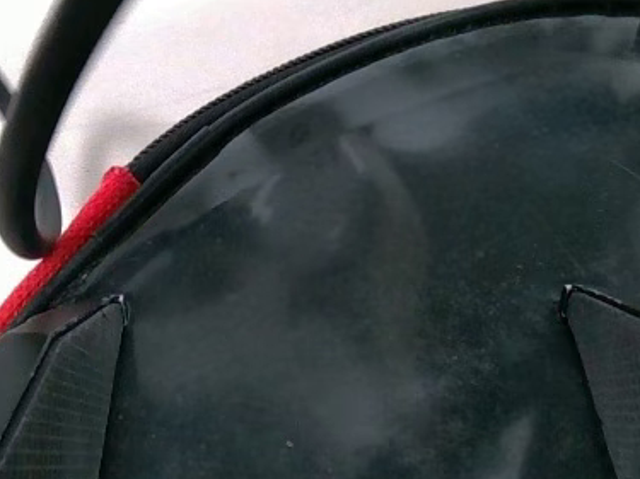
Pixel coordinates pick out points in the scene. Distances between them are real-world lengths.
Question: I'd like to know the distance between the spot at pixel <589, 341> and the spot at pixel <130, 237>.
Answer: ~0.068 metres

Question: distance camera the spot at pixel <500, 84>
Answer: ~0.128 metres

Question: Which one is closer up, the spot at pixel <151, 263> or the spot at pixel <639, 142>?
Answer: the spot at pixel <151, 263>

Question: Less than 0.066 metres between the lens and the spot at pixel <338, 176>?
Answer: nope

